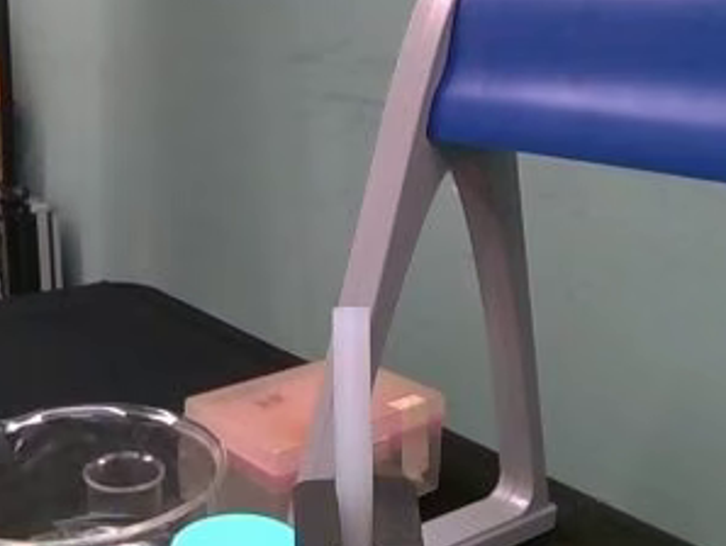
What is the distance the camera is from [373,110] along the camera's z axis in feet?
3.425

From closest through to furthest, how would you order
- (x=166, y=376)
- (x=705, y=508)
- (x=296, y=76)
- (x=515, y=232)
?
(x=515, y=232)
(x=166, y=376)
(x=705, y=508)
(x=296, y=76)

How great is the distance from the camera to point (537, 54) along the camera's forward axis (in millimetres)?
357

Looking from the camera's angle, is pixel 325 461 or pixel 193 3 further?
pixel 193 3

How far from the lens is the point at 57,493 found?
33.2 centimetres

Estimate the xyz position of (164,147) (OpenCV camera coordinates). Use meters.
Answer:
(-0.305, -0.193, 1.445)

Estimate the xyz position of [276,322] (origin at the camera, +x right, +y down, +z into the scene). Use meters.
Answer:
(-0.115, 0.064, 1.274)

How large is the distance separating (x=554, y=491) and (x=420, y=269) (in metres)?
0.497

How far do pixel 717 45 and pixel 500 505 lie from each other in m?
0.271

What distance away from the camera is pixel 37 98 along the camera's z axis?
1.850 metres

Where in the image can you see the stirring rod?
(349, 420)

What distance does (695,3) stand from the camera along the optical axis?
12.28 inches

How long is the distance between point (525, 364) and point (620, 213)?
375 mm

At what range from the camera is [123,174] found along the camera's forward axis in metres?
1.584

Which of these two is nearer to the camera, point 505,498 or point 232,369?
point 505,498

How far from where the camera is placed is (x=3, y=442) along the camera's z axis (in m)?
0.326

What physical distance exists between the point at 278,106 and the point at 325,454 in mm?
836

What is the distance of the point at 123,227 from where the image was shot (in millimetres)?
1618
